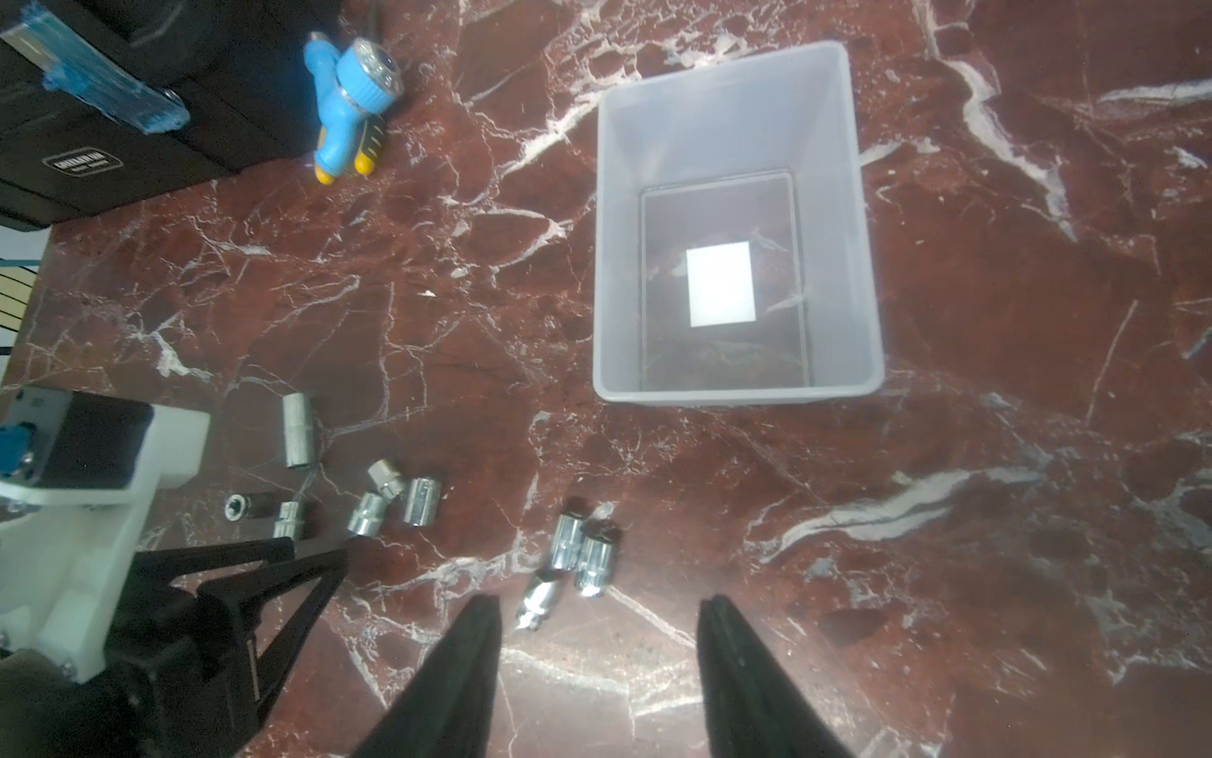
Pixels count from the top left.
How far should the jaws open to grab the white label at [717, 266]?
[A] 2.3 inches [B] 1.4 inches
[B] 1.4 inches
